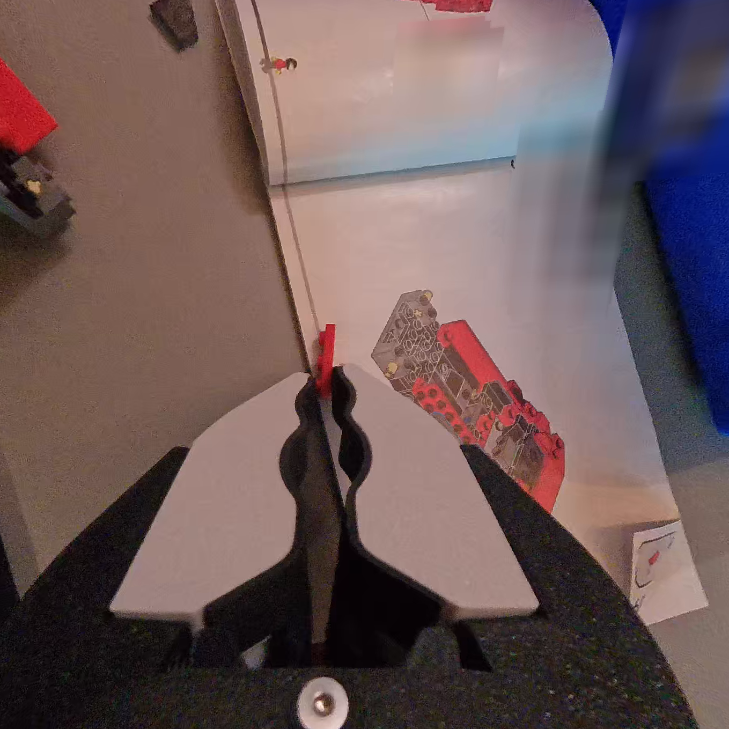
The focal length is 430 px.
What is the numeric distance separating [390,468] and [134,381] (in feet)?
0.305

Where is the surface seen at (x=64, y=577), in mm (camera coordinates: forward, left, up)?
(61, 47, -34)

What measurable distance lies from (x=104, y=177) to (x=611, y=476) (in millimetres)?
209

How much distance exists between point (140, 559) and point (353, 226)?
0.423ft

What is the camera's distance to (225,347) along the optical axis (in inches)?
5.62

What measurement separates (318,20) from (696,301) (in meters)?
0.166

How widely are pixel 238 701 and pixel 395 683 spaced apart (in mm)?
19

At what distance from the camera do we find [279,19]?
148 millimetres

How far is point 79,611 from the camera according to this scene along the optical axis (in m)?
0.057

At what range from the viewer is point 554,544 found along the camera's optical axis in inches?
2.89

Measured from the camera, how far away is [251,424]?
0.099m

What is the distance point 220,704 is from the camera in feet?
0.146

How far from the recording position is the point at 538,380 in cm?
16.9

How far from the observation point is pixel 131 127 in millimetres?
149

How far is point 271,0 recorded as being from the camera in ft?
0.497

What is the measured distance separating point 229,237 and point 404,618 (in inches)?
5.13

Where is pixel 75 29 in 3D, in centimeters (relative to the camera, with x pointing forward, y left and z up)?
(15.0, 9.7, 11.0)

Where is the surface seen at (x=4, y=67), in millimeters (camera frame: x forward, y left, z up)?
(129, 107, 86)
